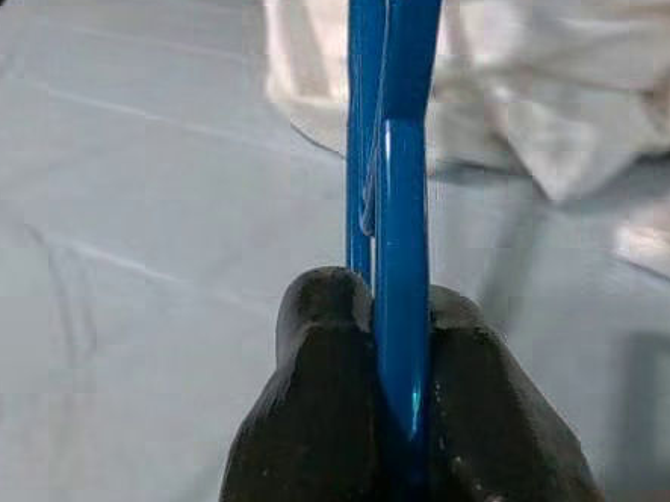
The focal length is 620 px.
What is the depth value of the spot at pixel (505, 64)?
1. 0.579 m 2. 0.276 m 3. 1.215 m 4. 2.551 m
2

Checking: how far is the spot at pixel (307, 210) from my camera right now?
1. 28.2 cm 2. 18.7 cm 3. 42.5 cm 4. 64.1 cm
1

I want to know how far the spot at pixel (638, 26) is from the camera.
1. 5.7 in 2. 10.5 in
2

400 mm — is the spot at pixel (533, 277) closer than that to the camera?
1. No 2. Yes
2

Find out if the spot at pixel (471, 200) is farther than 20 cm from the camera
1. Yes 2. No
1

